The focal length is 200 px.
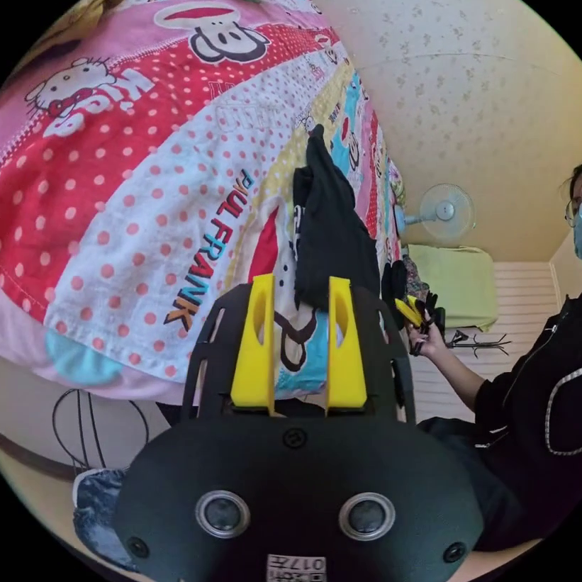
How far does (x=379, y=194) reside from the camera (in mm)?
865

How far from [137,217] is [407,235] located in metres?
2.49

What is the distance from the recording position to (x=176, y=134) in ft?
0.39

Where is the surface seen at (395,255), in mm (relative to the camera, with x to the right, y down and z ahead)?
(649, -218, 1129)

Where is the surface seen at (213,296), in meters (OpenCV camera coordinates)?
(-0.063, 0.005, 0.156)

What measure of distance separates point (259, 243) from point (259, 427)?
0.19 meters

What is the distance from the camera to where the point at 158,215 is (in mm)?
114

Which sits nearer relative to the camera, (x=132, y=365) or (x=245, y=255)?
(x=132, y=365)

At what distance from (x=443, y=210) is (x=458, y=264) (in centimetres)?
120.8

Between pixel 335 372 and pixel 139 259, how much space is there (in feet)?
0.42

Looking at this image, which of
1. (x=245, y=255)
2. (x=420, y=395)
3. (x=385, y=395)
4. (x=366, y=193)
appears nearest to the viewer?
(x=385, y=395)

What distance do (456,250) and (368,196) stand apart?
2086 mm

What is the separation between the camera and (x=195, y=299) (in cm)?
14.4

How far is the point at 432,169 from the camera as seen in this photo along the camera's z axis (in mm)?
1175

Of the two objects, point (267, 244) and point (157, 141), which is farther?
point (267, 244)

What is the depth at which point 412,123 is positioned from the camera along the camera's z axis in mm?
908

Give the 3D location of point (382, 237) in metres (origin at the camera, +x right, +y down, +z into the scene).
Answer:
(0.401, -0.232, 0.801)

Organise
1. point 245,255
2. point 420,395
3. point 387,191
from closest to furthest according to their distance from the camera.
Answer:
point 245,255
point 387,191
point 420,395

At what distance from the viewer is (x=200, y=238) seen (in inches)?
5.80

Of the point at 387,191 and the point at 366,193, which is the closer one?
the point at 366,193

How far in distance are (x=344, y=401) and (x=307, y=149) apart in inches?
14.22

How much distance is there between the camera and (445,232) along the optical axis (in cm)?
111.8

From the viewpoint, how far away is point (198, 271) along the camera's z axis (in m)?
0.15
